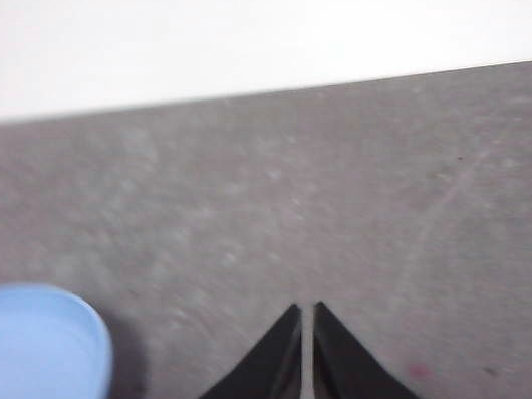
In the tool frame, the blue plate located at 31,367 is offset from the fingertips by 17.0 cm to the left, 12.1 cm down and 12.3 cm forward.
